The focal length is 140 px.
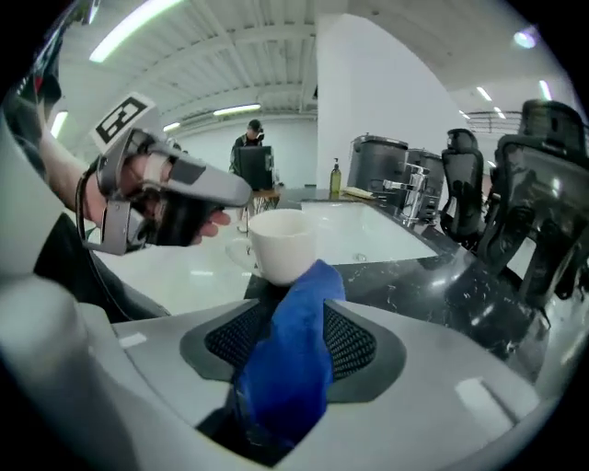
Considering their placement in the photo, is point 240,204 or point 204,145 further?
point 204,145

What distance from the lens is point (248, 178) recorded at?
1.482 m

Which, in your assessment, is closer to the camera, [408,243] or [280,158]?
[408,243]

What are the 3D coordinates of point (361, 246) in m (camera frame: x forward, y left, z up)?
(0.512, -0.264, -0.052)

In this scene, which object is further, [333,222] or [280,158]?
[280,158]

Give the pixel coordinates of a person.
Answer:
(250, 137)

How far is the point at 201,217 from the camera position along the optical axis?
125mm

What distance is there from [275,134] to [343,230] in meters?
4.308

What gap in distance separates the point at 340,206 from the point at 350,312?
57.4 centimetres

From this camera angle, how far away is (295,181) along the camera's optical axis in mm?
4356

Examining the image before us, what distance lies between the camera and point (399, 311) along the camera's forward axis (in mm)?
125

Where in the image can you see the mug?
(281,241)

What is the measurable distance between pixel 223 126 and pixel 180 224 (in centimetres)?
500.5

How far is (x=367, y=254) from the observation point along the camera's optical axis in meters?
0.474

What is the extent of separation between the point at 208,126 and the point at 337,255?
505.6 cm

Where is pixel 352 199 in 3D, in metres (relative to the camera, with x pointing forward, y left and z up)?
(0.623, -0.282, 0.161)

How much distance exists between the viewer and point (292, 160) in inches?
158.43

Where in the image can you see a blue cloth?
[290, 368]

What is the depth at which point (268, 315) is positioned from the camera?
0.447 feet

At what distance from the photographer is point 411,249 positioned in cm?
30.2
